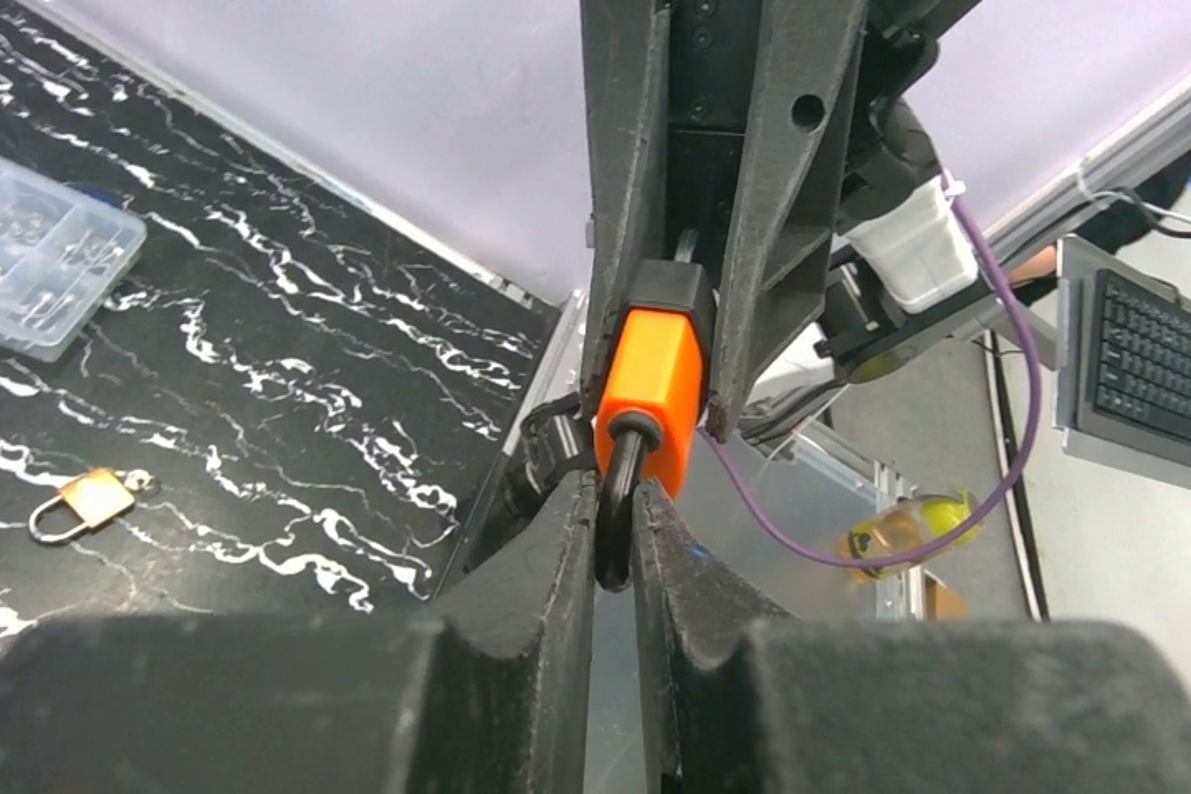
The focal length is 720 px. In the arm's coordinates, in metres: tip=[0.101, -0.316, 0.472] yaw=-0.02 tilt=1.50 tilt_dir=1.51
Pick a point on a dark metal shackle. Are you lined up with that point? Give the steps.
Dark metal shackle: pixel (609, 497)
Spot straight below the gripper: (246, 765)
Error right in the image ≈ -0.006 m (measured in the arm's xy plane; from this camera angle, the point appears right of the landing spot)
Error up in the image ≈ -0.007 m (measured in the arm's xy plane; from this camera angle, the point appears above the landing spot)
Image right, in the arm's axes = (cos(yaw), sin(yaw)) = (cos(-0.02), sin(-0.02)) = (1.000, -0.020)
Image up, in the arm's axes = (-sin(yaw), cos(yaw)) = (0.020, 1.000)
Move = error right * image right + error up * image up = -0.006 * (1.000, -0.020) + (-0.007) * (0.020, 1.000) = (-0.006, -0.007) m
Goal = tip + move = (0.101, -0.316) + (-0.006, -0.007) = (0.095, -0.323) m
Distance to move = sqrt((-0.006)^2 + (-0.007)^2) = 0.009 m
Lined up (within 0.02 m)? 0.009 < 0.02, so yes
